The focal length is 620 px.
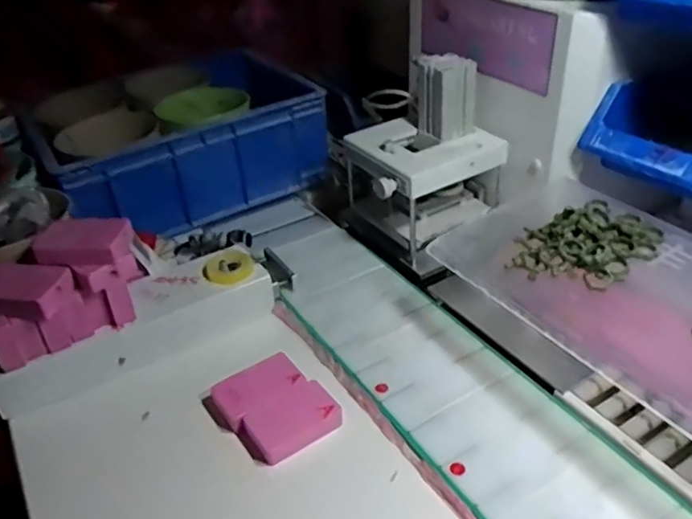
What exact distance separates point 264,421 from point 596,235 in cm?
29.5

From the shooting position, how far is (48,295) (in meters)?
0.483

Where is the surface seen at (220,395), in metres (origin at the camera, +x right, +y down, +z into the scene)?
(-0.102, 0.111, 0.503)

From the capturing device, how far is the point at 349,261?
65.9 centimetres

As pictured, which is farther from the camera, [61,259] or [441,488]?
[61,259]

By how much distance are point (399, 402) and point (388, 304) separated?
0.119m

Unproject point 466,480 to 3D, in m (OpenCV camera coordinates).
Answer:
(0.086, 0.157, 0.441)

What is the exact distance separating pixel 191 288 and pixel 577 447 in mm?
356

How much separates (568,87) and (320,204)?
34.7 cm

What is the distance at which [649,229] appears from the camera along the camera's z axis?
1.643 ft

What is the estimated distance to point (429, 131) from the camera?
26.07 inches

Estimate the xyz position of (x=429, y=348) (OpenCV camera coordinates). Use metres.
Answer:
(0.074, 0.079, 0.551)

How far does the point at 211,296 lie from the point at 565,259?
0.311 m

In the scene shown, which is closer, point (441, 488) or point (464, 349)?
point (441, 488)

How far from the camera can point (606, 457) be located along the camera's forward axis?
0.448m

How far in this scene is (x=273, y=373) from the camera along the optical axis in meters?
0.517

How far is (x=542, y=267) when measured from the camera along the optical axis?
482 mm

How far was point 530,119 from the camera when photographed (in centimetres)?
62.7

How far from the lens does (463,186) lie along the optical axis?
2.359ft

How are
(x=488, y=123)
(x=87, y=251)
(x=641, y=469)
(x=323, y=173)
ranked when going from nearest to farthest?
1. (x=641, y=469)
2. (x=87, y=251)
3. (x=488, y=123)
4. (x=323, y=173)

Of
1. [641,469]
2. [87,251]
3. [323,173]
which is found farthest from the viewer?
[323,173]

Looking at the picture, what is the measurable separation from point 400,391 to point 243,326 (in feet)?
0.550
